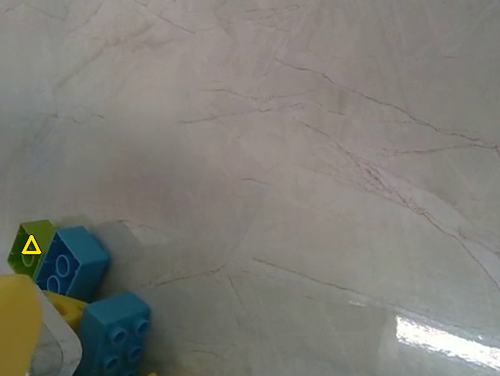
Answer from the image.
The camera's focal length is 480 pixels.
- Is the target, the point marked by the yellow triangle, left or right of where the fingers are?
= left
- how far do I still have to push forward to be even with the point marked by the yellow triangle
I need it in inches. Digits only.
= 6.6
